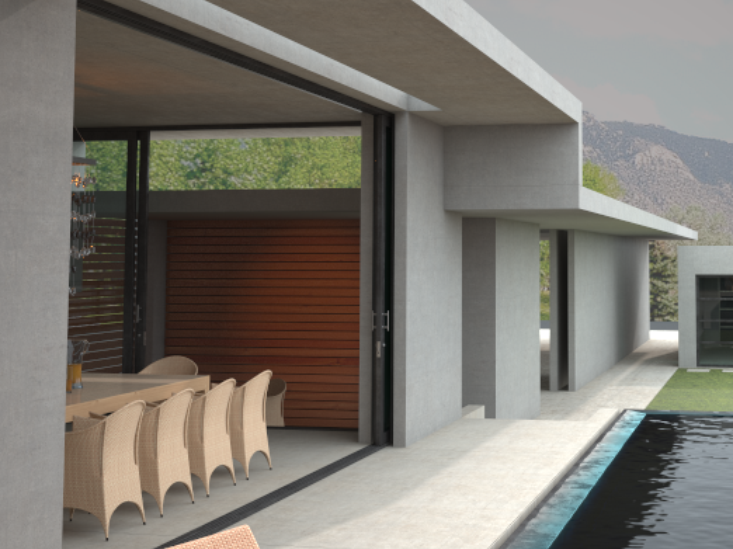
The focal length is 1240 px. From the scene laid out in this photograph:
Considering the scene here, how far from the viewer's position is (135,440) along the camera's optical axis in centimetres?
910

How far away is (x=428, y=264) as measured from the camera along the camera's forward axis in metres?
13.0

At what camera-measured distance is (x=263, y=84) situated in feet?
34.2

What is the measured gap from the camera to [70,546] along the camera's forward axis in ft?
26.9

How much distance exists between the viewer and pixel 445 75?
9.71 m

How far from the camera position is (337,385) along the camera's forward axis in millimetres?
17182

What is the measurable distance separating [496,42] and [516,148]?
4.32m

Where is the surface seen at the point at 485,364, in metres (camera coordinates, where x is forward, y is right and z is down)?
(16.21, 1.55, 1.16)

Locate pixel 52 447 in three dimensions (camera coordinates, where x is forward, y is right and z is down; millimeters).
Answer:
(6344, -1511, 827)

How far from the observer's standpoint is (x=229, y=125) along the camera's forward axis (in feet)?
44.5

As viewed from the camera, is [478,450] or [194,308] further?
[194,308]

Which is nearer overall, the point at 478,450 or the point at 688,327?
the point at 478,450

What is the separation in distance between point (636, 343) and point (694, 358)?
234 inches

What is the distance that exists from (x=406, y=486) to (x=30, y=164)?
5.03 m

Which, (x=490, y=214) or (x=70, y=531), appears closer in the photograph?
(x=70, y=531)

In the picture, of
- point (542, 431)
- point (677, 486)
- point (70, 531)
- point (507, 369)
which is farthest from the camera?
point (507, 369)

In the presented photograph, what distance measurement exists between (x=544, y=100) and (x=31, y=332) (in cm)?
627

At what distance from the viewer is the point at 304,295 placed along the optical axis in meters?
17.3

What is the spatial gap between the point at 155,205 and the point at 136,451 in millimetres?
6205

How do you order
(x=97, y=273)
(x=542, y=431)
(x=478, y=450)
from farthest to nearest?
(x=97, y=273)
(x=542, y=431)
(x=478, y=450)

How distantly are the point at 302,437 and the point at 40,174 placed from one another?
7.04 meters

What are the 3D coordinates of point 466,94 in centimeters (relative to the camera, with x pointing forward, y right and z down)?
(1088, 88, -159)

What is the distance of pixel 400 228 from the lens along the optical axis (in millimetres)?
12206
